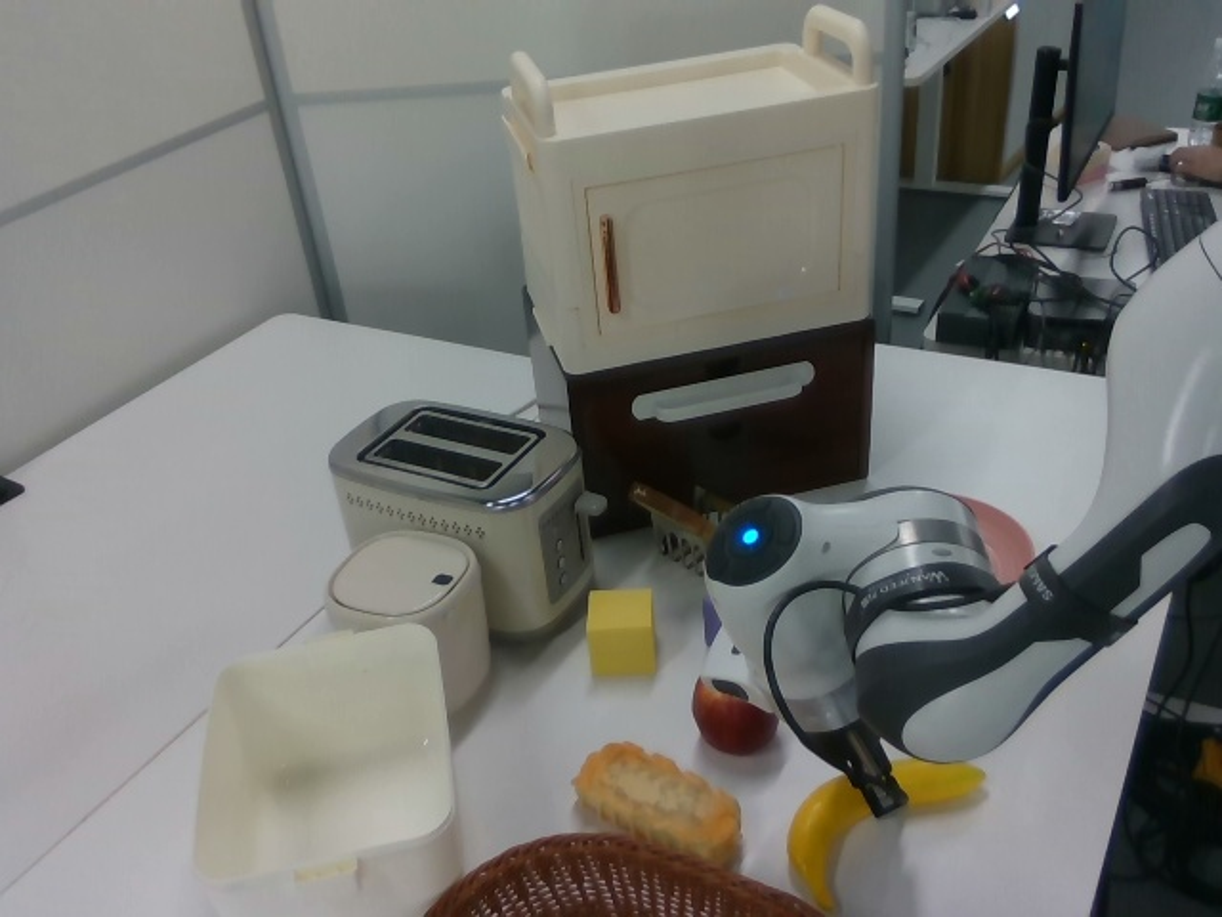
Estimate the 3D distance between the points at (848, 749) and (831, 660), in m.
0.117
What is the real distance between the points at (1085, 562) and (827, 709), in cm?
24.2
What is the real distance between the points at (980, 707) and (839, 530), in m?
0.136
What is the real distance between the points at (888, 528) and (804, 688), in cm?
13.2
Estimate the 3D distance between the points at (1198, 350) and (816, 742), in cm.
40.0
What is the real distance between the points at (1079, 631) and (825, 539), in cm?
15.7
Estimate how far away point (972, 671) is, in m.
0.651
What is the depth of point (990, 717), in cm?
66.1
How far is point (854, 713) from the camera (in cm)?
81.5
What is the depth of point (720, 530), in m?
0.754
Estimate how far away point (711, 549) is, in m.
0.752
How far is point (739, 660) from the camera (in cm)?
85.0
